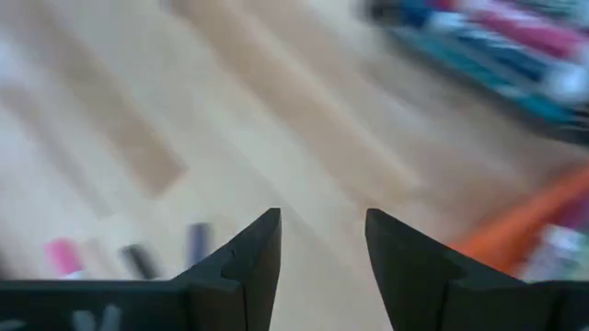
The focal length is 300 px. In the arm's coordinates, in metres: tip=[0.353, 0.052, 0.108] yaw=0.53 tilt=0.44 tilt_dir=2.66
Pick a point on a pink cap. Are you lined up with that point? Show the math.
Pink cap: at (60, 248)
Spot straight below the gripper: (347, 192)
Error right in the picture: about -0.282 m
Error up in the picture: about -0.062 m
Picture right, in the arm's axes = (cos(yaw), sin(yaw)) = (cos(0.53), sin(0.53)) = (0.863, 0.506)
Picture up, in the arm's axes = (-sin(yaw), cos(yaw)) = (-0.506, 0.863)
Move = error right * picture right + error up * picture up = -0.282 * (0.863, 0.506) + (-0.062) * (-0.506, 0.863) = (-0.212, -0.196) m
Goal = tip + move = (0.353, 0.052) + (-0.212, -0.196) = (0.141, -0.144) m
Length of the move = sqrt((-0.212)^2 + (-0.196)^2) = 0.289 m
Lined up (within 0.02 m)? 0.289 >= 0.02, so no
